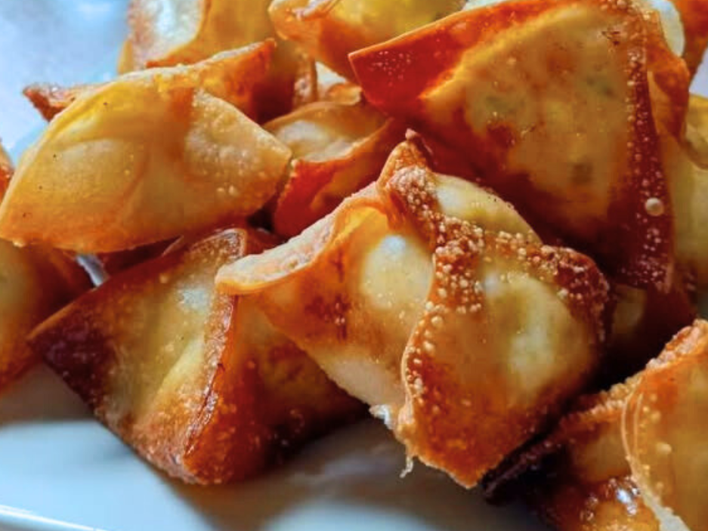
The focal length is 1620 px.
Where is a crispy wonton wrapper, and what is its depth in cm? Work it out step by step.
Location: (437, 313)
Endpoints: (246, 257), (581, 384)
Span in the image = sqrt((581 - 246)**2 + (384 - 257)**2) = 358 px
Physical span ~ 5.5 cm
Depth = focal length * physical span / span in the image = 1620 * 5.5 / 358 = 24.9 cm
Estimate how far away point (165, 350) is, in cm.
26.7
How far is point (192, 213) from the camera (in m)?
0.276
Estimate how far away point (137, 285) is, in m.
0.273
